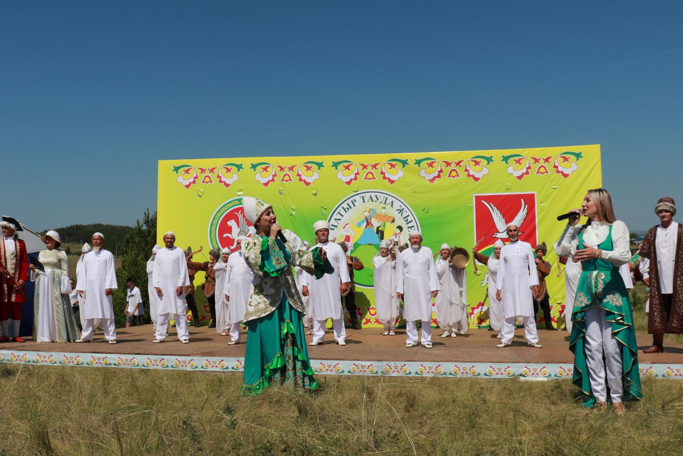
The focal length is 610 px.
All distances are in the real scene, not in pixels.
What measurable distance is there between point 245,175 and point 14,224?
13.3ft

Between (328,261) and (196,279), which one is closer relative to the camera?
(328,261)

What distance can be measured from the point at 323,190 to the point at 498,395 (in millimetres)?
6607

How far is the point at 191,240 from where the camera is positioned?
37.4 feet

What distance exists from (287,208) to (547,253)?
4561 millimetres

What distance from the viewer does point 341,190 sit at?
10.9 m

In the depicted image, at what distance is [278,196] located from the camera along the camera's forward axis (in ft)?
36.6

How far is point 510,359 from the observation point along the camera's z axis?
6320mm

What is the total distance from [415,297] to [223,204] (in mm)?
4774

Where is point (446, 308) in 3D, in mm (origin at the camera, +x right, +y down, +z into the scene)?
(1576, 1208, 9244)

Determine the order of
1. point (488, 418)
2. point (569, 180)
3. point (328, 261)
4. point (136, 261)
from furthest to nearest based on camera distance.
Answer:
point (136, 261) → point (569, 180) → point (328, 261) → point (488, 418)

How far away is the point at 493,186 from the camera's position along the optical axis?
10.5 metres

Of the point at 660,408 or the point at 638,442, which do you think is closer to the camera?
the point at 638,442

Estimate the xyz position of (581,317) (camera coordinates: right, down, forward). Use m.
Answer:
(1.74, 0.65, 4.51)

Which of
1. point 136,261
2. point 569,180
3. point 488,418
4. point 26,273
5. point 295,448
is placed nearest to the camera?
point 295,448

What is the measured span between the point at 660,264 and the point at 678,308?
515 mm

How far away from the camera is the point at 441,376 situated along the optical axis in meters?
5.75

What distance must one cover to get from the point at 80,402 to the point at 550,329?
7.72 metres

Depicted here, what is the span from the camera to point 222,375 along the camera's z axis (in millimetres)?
5908

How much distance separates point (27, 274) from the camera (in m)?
8.66

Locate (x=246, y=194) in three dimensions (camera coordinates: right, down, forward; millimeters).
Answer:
(-1771, -623, 11202)

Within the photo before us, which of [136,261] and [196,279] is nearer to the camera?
[196,279]

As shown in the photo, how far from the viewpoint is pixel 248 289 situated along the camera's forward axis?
8.46 meters
